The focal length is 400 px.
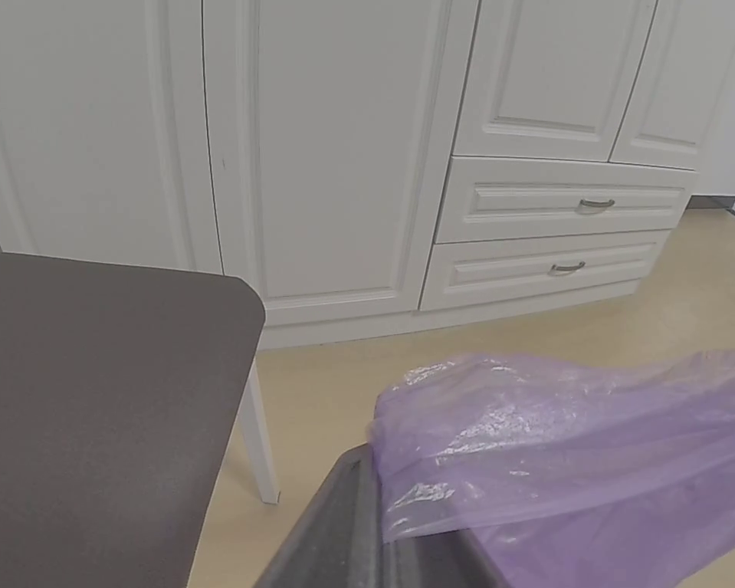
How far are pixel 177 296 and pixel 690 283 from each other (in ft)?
5.417

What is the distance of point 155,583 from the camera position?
163mm

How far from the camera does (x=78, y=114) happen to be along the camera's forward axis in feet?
1.486

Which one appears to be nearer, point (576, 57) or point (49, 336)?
point (49, 336)

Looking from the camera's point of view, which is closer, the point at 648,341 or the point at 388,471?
the point at 388,471

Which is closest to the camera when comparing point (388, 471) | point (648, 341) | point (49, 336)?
point (388, 471)

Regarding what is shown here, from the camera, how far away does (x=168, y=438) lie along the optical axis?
0.738 ft

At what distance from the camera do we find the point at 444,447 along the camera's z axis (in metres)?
0.082

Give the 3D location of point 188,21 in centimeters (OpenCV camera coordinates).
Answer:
(-23.8, -34.9, 42.0)

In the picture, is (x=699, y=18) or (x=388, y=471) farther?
(x=699, y=18)

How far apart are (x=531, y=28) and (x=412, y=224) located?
40.4 cm

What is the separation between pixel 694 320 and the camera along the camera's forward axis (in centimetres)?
106.4

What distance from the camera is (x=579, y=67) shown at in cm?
59.5

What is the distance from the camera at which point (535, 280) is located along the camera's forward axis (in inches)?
36.80

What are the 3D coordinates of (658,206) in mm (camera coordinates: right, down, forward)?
(776, -217, 887)

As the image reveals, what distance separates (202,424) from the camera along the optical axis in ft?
0.786

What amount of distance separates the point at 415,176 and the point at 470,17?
0.278m

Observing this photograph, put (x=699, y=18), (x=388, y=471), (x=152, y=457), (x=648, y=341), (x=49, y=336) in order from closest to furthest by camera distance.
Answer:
(x=388, y=471)
(x=152, y=457)
(x=49, y=336)
(x=699, y=18)
(x=648, y=341)

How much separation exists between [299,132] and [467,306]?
0.572 meters

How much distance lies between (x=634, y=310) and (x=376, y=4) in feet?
3.688

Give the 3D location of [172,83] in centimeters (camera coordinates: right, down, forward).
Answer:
(-27.1, -28.3, 46.8)

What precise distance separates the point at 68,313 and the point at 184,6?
401mm

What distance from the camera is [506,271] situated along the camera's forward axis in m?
0.882
